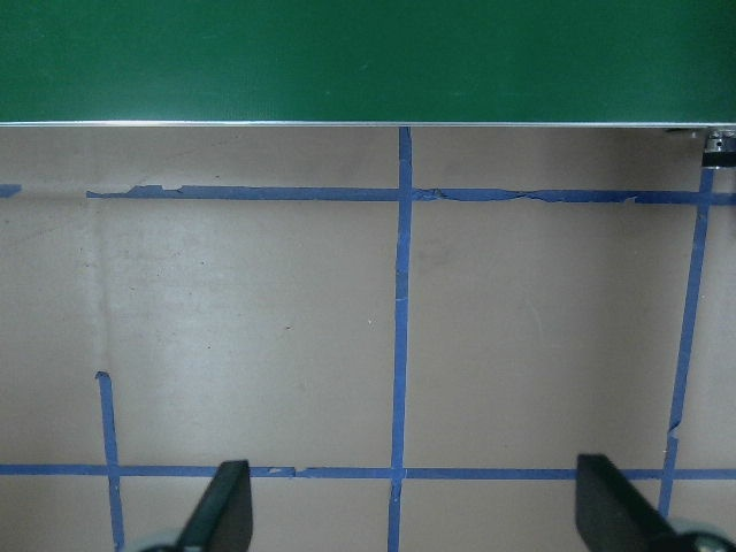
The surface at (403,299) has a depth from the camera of four hundred thirty-three millimetres.
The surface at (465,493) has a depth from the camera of four hundred sixty-five millimetres.
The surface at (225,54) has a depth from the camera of three hundred thirty-three millimetres.
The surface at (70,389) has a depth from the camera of four hundred forty-five millimetres.
